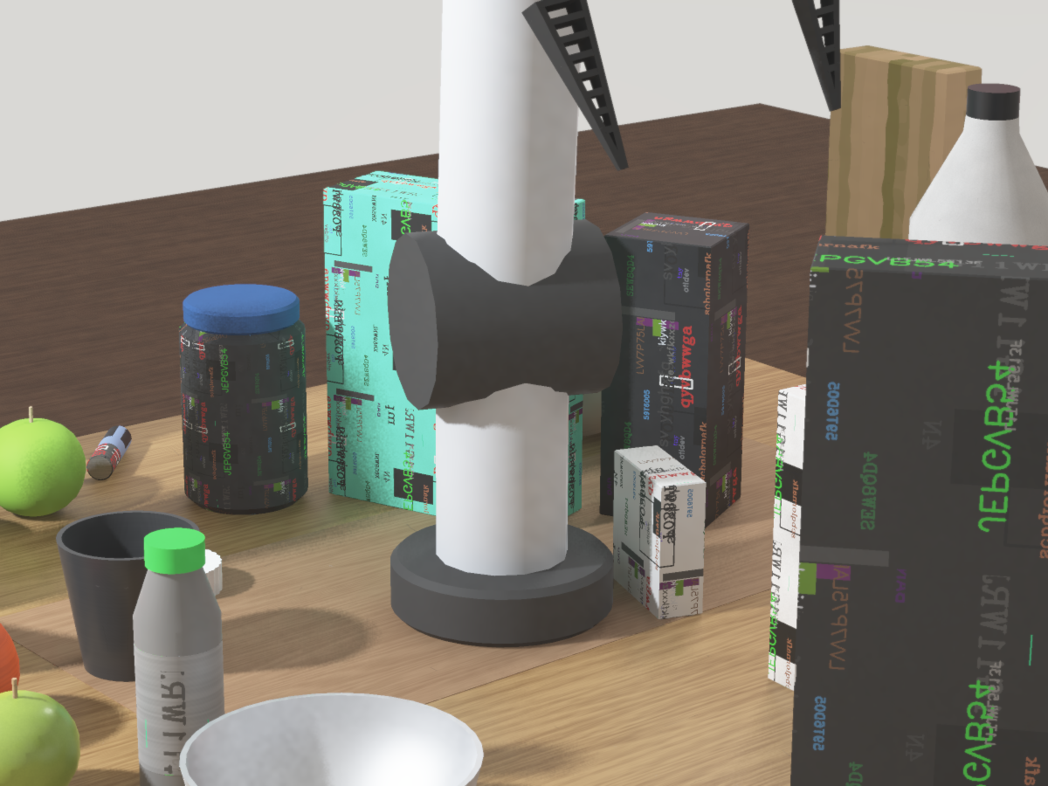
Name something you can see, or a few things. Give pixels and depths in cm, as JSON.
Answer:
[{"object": "bottle", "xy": [175, 652], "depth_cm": 129.1}, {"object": "box", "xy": [658, 531], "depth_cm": 153.3}]

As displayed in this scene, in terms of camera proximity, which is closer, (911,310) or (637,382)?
(911,310)

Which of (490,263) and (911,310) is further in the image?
(490,263)

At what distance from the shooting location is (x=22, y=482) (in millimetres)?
1680

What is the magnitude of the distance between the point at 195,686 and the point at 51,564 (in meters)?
0.359

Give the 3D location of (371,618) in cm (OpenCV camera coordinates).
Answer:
(-9.0, 13.3, 154.7)

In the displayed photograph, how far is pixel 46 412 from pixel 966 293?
3.991 m

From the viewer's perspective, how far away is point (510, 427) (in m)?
1.493

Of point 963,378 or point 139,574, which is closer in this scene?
point 963,378

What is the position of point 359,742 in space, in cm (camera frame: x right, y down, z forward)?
(-8.2, 17.5, 130.9)

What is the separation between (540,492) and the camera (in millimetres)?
1512

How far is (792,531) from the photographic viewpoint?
142.7 cm

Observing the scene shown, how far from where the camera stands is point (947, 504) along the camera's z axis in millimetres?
1156

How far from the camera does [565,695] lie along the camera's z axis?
4.736 ft

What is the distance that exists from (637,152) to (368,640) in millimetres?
5793

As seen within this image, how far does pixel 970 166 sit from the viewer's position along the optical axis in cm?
149.1

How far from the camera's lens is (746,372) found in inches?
80.01

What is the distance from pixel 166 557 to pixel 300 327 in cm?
44.6
